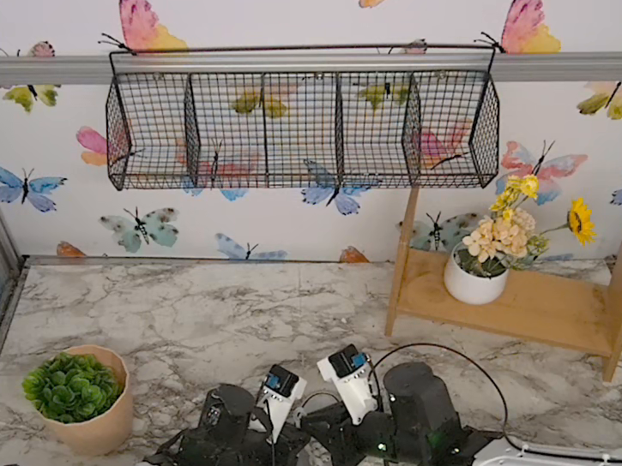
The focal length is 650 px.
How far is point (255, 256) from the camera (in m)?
1.260
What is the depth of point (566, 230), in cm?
95.6
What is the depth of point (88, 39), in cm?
94.3
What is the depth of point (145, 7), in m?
0.914
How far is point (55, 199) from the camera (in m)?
1.164
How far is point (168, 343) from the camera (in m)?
1.115
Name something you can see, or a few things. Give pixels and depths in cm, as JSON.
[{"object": "flowers in white pot", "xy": [509, 238], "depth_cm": 92.4}, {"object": "green plant in terracotta pot", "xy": [84, 391], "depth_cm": 90.5}, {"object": "wooden shelf rack", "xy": [593, 309], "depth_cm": 106.5}]
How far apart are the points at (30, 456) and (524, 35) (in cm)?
96.5
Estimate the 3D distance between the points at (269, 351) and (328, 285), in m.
0.188
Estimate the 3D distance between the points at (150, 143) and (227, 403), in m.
0.508
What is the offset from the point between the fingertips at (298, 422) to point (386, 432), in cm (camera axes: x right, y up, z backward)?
10.3, 0.5, 10.3
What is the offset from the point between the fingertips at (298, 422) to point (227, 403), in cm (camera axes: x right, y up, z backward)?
-8.2, 4.6, 15.3
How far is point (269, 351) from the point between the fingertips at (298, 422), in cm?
24.4
